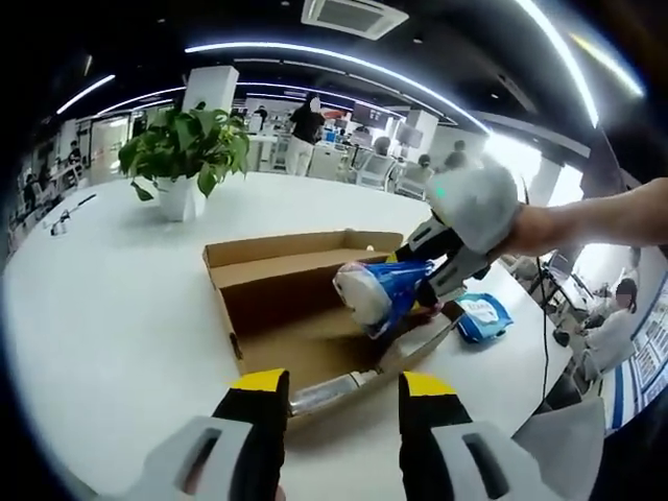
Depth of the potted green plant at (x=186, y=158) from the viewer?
In camera coordinates, the potted green plant at (x=186, y=158) has a depth of 0.332 meters.

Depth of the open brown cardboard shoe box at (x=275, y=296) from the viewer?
In camera coordinates, the open brown cardboard shoe box at (x=275, y=296) has a depth of 0.266 meters.

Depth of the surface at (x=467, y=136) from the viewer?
In camera coordinates, the surface at (x=467, y=136) has a depth of 4.050 meters.

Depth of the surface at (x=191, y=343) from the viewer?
In camera coordinates, the surface at (x=191, y=343) has a depth of 0.228 meters.

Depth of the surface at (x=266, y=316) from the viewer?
In camera coordinates, the surface at (x=266, y=316) has a depth of 0.277 meters.

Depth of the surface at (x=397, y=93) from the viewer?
In camera coordinates, the surface at (x=397, y=93) has a depth of 3.805 meters.

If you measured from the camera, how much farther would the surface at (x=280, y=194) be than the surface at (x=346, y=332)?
The camera's distance to the surface at (x=280, y=194) is greater than its distance to the surface at (x=346, y=332) by 0.409 meters.

